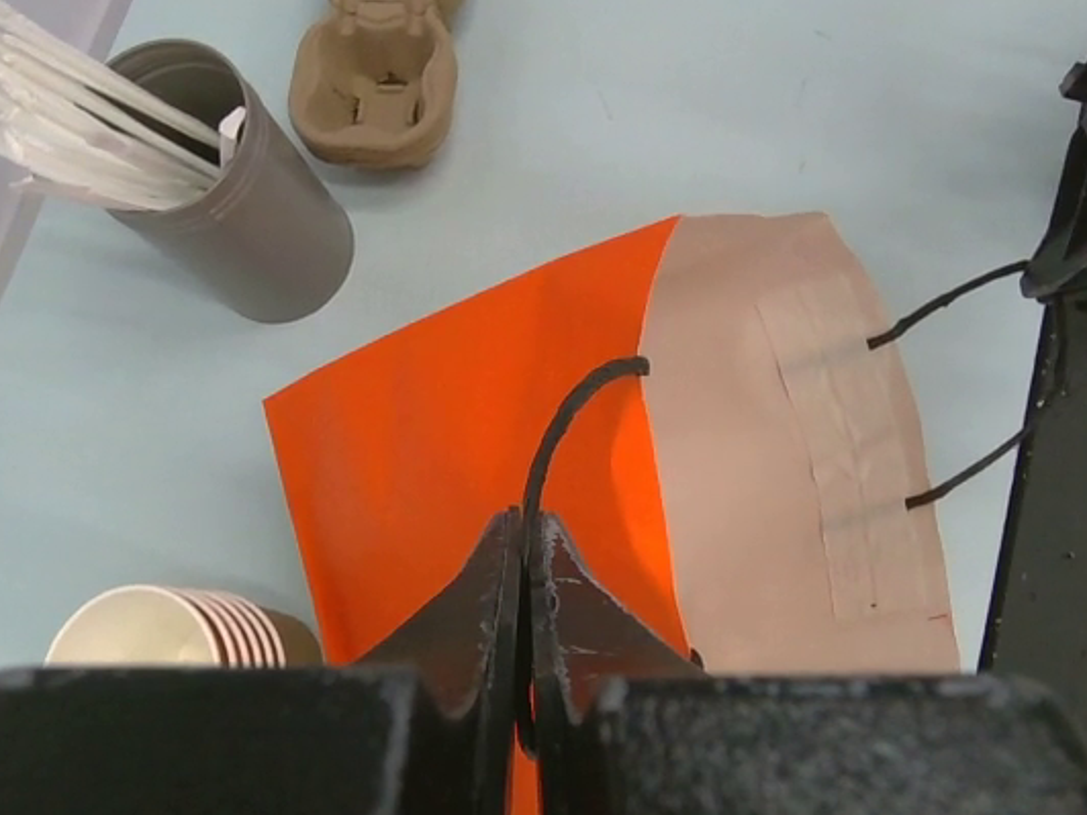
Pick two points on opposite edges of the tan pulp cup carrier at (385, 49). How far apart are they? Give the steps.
Actual span ≈ 10.4 cm
Edges: (303, 38), (455, 60)
Span in pixels = √((455 - 303)² + (60 - 38)²) = 154 px
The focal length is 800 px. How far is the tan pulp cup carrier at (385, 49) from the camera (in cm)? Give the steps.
Depth = focal length · actual span / span in pixels = 800 · 10.4 / 154 = 54.0 cm
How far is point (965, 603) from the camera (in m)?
0.460
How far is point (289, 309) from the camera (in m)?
0.536
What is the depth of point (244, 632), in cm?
38.9
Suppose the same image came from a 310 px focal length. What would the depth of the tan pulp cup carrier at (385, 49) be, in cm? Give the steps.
Depth = focal length · actual span / span in pixels = 310 · 10.4 / 154 = 20.9 cm
